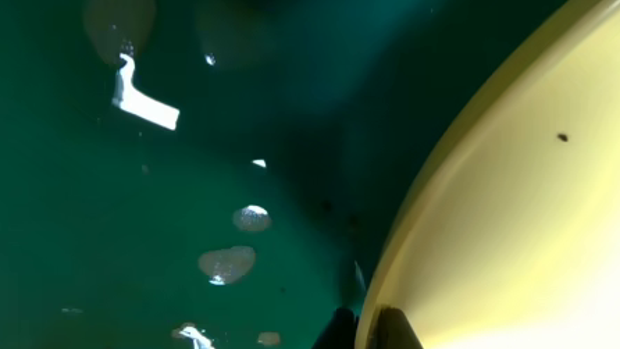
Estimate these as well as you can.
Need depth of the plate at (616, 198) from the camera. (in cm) The plate at (616, 198) sits about 8.6 centimetres away.
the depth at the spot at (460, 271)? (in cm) Approximately 9.4 centimetres.
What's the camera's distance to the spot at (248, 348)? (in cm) Close to 11.2 centimetres.
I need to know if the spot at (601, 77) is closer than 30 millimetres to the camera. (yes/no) No.
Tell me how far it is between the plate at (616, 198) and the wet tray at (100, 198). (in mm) Close to 102 millimetres.
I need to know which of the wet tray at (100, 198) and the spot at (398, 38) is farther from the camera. Looks like the wet tray at (100, 198).
